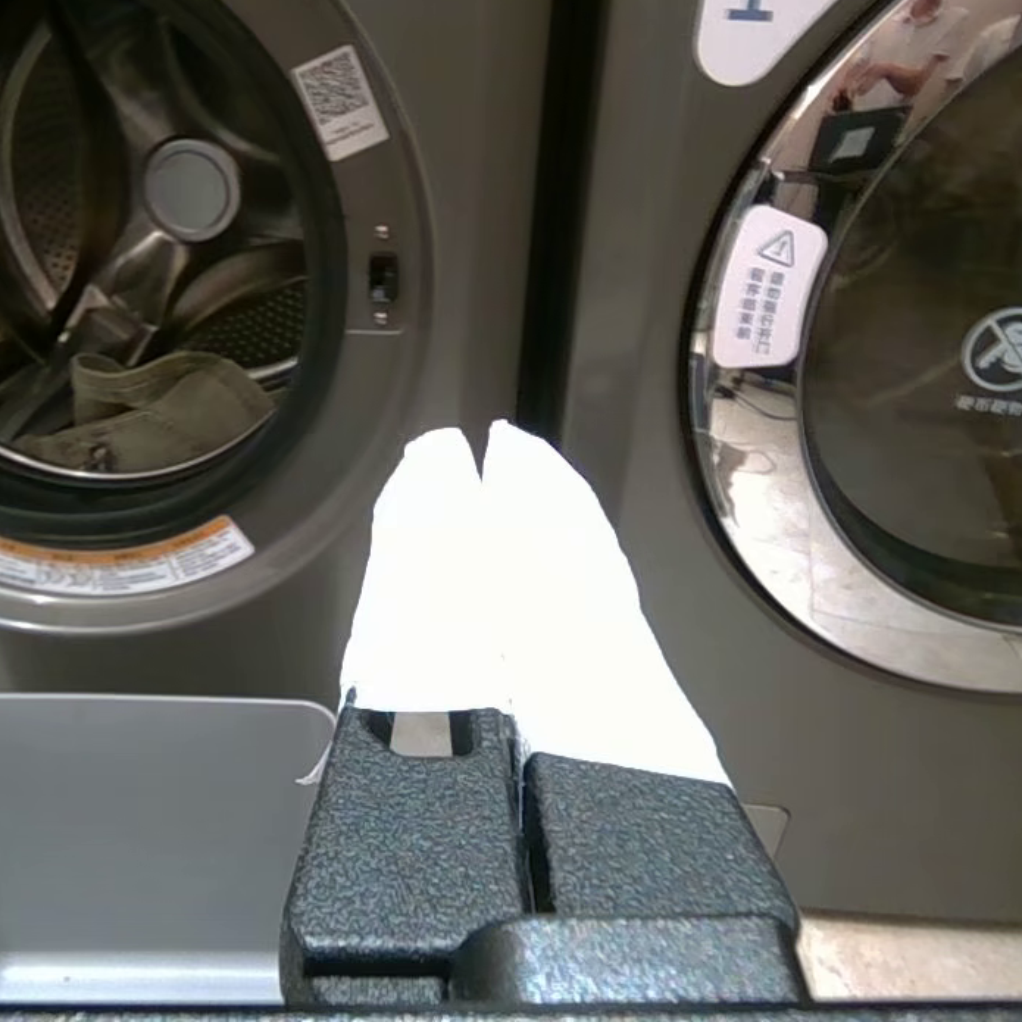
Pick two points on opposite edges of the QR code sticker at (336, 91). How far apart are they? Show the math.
Real size ≈ 5.7 cm
Edge pixels: (321, 55), (361, 150)
Size in pixels = √((361 - 321)² + (150 - 55)²) = 103 px
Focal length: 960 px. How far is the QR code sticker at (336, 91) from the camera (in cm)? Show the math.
Distance from the camera = focal length × real size / size in pixels = 960 × 5.7 / 103 = 53.1 cm
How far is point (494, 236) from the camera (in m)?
0.611
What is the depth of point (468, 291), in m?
0.623
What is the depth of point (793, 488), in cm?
63.6
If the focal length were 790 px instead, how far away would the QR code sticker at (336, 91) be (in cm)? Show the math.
Distance from the camera = focal length × real size / size in pixels = 790 × 5.7 / 103 = 43.7 cm
